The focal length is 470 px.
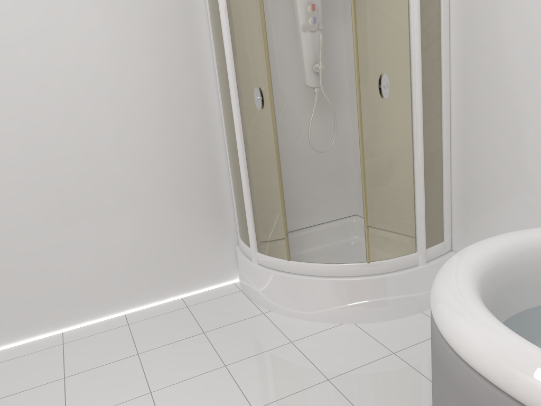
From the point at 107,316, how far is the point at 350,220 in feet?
5.29

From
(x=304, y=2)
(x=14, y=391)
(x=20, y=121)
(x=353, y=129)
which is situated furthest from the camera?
(x=353, y=129)

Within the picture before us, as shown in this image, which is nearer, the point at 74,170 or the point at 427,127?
the point at 427,127

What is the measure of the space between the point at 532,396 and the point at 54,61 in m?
2.35

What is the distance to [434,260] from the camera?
7.74 ft

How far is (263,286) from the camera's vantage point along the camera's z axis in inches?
99.5

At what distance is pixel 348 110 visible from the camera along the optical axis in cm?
301

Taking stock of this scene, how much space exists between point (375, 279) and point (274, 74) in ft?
4.33

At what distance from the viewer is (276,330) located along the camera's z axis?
2.33 meters

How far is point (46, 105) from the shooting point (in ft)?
7.60

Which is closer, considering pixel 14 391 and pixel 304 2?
pixel 14 391

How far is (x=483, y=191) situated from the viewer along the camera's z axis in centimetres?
218

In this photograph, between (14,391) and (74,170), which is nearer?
(14,391)

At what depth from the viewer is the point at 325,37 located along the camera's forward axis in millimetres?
2842

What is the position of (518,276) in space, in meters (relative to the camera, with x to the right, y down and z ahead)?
(0.76, 0.22, 1.43)

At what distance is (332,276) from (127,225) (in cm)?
116

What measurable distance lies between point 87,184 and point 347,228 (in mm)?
1634

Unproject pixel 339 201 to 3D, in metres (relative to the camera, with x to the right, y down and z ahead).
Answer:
(0.46, -0.01, 3.12)

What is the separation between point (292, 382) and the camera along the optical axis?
193cm

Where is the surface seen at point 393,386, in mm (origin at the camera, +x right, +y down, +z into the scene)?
(482, 718, 1838)

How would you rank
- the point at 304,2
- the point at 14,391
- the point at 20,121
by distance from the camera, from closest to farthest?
the point at 14,391
the point at 20,121
the point at 304,2

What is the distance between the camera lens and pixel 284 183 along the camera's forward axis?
2924 millimetres

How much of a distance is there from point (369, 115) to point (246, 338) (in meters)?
1.21
